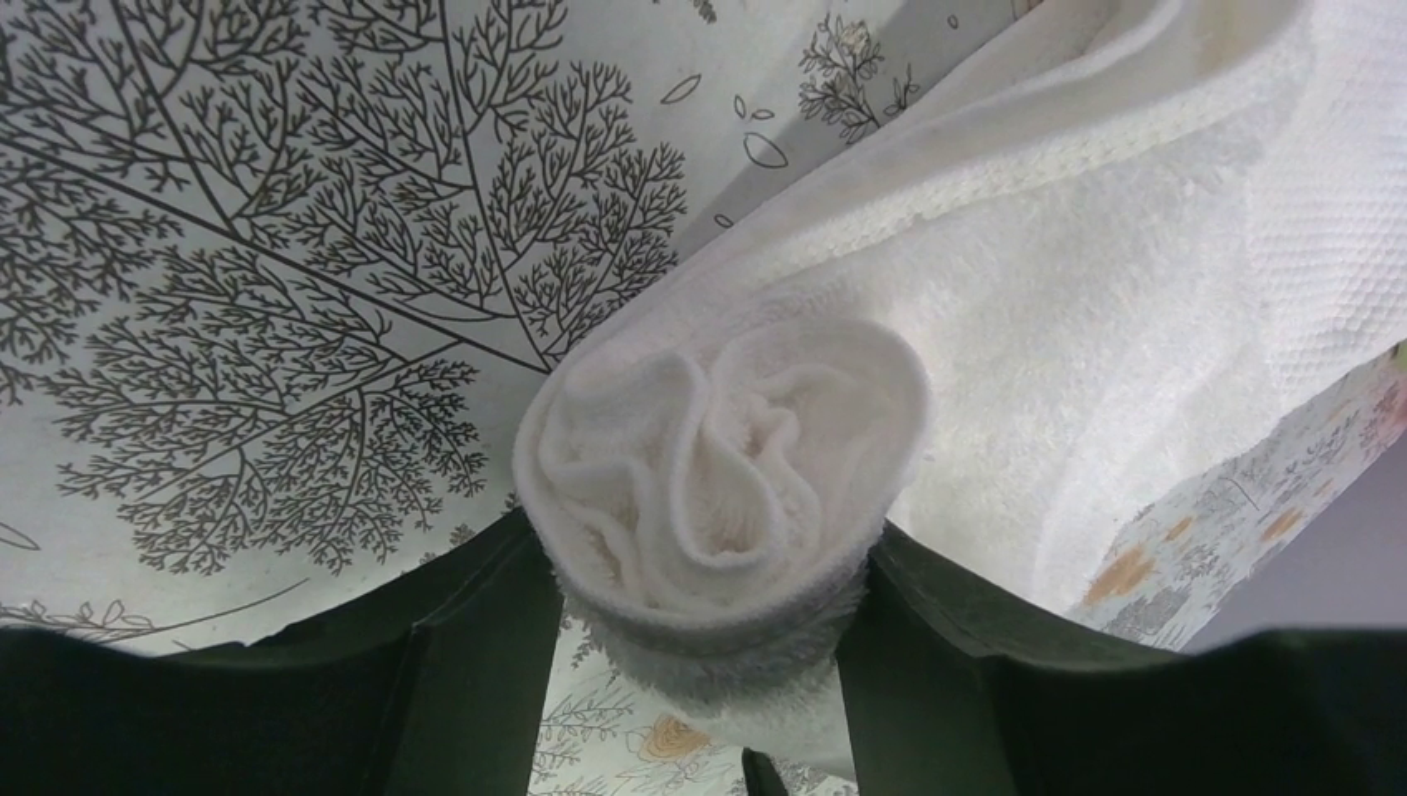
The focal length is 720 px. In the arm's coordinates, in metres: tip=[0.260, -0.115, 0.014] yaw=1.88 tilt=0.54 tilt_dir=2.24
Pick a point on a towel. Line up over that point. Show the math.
Towel: pixel (1017, 319)
Spot straight below the gripper: (694, 498)
Error right in the image ≈ 0.082 m
Error up in the image ≈ 0.021 m
Image right, in the arm's axes = (cos(yaw), sin(yaw)) = (cos(1.88), sin(1.88)) = (-0.304, 0.953)
Image up, in the arm's axes = (-sin(yaw), cos(yaw)) = (-0.953, -0.304)
Move = error right * image right + error up * image up = 0.082 * (-0.304, 0.953) + 0.021 * (-0.953, -0.304) = (-0.045, 0.072) m
Goal = tip + move = (0.260, -0.115) + (-0.045, 0.072) = (0.215, -0.043) m
Length of the move = sqrt((-0.045)^2 + 0.072^2) = 0.085 m
Lined up to begin with (within 0.02 m)? 0.085 >= 0.02, so no
